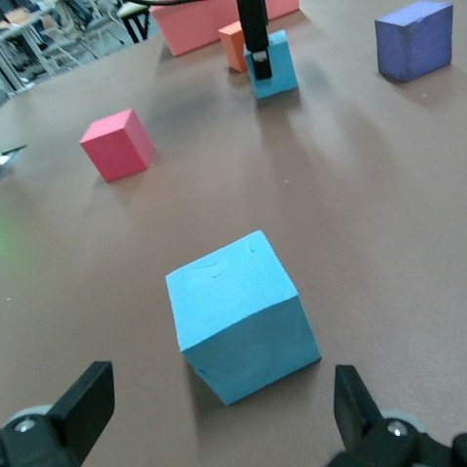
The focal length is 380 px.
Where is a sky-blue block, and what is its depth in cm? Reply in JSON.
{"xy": [244, 333], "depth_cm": 18.5}
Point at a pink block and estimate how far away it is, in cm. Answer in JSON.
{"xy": [117, 143], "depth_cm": 45.0}
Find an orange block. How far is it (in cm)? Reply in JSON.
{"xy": [232, 34], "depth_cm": 60.4}
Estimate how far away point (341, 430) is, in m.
0.135
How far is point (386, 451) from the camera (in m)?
0.094
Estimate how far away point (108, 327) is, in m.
0.293
